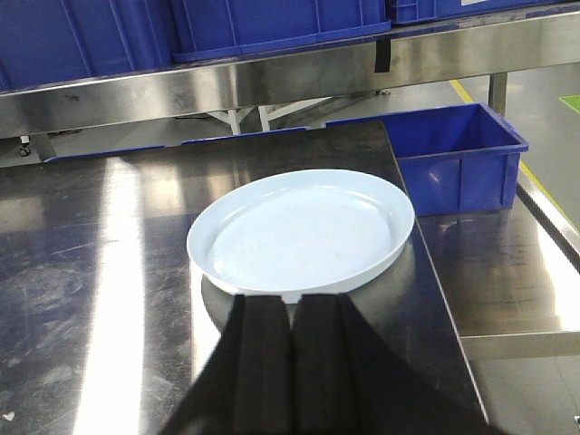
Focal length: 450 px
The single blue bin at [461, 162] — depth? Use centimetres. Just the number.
107.4
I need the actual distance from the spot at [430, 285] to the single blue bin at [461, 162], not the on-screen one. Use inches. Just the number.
33.2
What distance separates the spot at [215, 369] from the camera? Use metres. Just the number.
0.084
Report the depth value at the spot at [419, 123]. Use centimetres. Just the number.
133.5
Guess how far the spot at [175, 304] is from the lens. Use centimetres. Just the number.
33.1
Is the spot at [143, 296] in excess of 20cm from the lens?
Yes.
